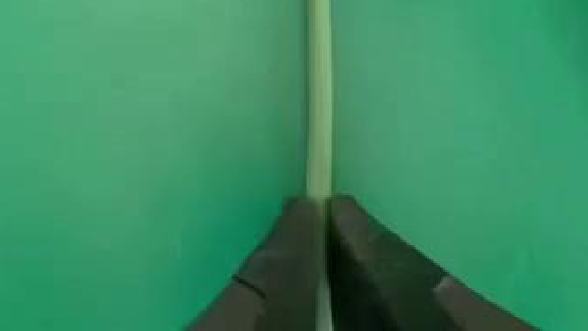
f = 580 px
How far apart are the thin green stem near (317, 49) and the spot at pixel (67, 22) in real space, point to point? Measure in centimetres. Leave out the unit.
4.4

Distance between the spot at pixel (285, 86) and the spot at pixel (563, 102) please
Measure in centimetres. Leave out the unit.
5.0

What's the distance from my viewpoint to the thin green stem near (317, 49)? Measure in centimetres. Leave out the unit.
10.3

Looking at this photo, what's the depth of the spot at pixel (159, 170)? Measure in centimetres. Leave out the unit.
10.1

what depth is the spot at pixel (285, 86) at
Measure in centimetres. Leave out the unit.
10.4

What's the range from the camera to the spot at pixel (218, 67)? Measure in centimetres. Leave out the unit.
10.2

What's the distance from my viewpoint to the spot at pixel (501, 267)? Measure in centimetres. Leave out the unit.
10.7

